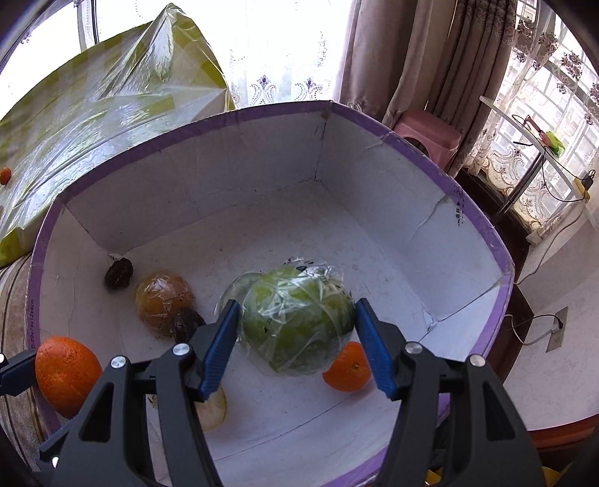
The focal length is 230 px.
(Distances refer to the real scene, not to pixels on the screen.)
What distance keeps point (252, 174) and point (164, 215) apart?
10.6cm

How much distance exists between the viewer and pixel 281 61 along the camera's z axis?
0.712 meters

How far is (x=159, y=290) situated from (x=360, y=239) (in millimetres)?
208

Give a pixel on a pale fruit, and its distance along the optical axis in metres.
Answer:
[213, 408], 0.123 metres

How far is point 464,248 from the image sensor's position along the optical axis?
0.493 ft

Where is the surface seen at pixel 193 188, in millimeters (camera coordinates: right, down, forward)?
(-108, -59, 214)

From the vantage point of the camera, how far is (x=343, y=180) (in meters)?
0.257

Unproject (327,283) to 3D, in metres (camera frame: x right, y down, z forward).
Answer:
(0.013, 0.017, 0.105)

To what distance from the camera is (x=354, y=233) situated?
0.252 meters

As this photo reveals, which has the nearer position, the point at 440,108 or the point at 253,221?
the point at 253,221

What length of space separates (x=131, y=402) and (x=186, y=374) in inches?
0.95

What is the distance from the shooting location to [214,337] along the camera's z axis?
0.083m

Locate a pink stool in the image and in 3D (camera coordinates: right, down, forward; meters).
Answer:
[431,134], at (0.533, -0.450, 0.739)

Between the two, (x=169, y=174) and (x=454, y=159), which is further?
(x=454, y=159)

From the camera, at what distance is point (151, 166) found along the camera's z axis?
0.167 m

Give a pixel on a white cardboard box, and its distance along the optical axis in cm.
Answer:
[210,179], 21.9 cm

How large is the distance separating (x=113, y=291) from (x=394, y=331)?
0.256m

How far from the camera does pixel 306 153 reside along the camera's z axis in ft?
0.839

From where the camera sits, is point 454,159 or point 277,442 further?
point 454,159

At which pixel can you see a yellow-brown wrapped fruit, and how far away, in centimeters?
(163, 300), 16.4 centimeters

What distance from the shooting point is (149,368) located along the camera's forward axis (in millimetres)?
65
